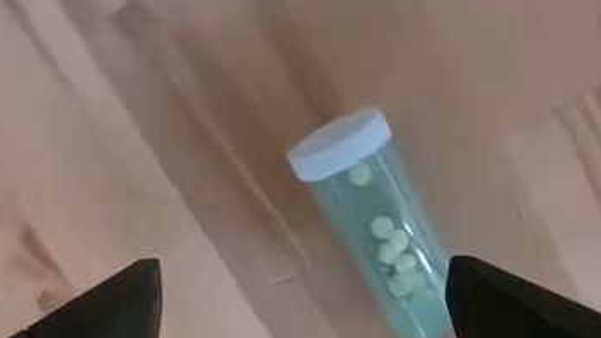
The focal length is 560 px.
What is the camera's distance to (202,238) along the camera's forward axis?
16.3 cm

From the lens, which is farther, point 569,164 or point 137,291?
point 569,164

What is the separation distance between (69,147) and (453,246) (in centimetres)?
11.7

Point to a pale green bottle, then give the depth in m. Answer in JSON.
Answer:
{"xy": [383, 233], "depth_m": 0.163}

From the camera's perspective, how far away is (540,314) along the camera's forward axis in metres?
0.080

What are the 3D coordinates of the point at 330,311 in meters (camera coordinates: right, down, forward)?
(0.009, 0.044, 0.169)

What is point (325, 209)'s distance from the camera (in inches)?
6.35

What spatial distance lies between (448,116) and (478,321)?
7.9 centimetres

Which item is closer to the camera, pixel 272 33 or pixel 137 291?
pixel 137 291

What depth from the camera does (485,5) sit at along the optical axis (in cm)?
15.7

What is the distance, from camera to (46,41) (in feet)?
0.494

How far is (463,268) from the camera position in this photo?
0.330 ft

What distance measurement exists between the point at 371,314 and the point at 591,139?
0.082 m

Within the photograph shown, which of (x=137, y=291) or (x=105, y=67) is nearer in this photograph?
(x=137, y=291)

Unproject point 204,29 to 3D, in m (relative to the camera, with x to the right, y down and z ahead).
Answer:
(-0.027, -0.039, 0.153)

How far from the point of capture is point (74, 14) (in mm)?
150

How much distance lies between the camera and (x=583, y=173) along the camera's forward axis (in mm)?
166

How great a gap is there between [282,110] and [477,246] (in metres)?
0.071
